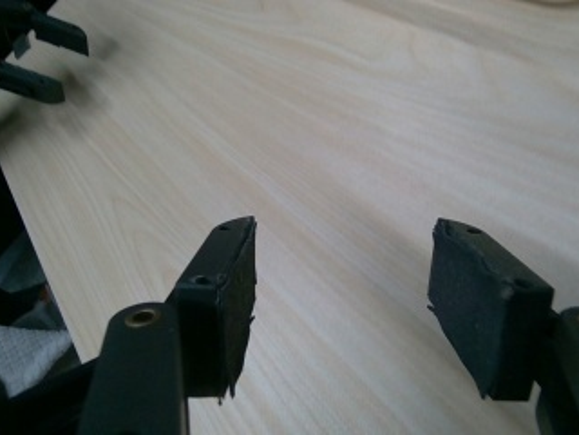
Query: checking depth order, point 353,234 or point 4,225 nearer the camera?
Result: point 353,234
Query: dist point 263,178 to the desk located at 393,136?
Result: 7.2 cm
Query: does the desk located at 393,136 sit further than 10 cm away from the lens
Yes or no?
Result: yes
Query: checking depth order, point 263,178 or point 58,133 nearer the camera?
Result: point 263,178
